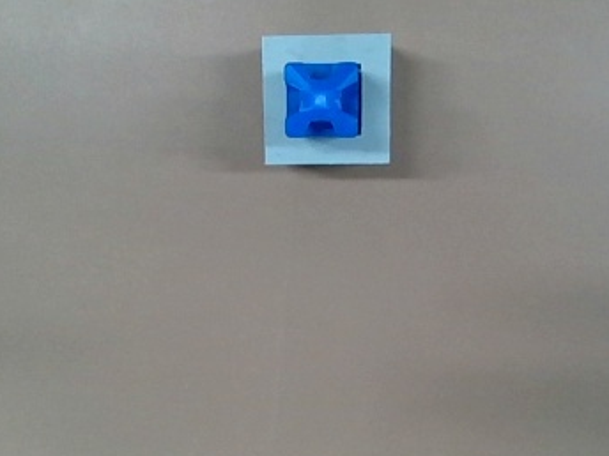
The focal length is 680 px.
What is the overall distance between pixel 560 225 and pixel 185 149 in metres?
0.320

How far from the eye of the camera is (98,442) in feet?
2.077

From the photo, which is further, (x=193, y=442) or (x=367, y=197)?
(x=193, y=442)

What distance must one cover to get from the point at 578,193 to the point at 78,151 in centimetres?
42.1

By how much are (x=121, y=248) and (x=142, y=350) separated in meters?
0.096

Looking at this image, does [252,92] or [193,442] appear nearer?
[252,92]

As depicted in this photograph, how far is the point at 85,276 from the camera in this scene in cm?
60.6

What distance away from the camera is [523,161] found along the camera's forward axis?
56.0cm

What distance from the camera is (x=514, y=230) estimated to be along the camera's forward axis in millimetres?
570

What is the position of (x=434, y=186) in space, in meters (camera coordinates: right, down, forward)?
(0.108, -0.034, 0.569)

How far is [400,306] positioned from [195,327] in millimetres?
182

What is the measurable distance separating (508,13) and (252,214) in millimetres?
263

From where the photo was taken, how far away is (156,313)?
60.6cm

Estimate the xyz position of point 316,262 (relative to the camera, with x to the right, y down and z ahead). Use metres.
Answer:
(0.010, 0.030, 0.588)

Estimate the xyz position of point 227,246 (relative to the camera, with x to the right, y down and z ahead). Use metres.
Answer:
(-0.067, 0.017, 0.591)

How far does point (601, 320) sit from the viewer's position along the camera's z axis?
1.895 ft

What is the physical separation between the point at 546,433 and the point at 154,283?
373mm

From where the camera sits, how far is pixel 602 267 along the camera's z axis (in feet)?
1.869

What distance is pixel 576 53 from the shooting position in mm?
542

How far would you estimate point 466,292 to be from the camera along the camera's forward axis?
1.910 feet
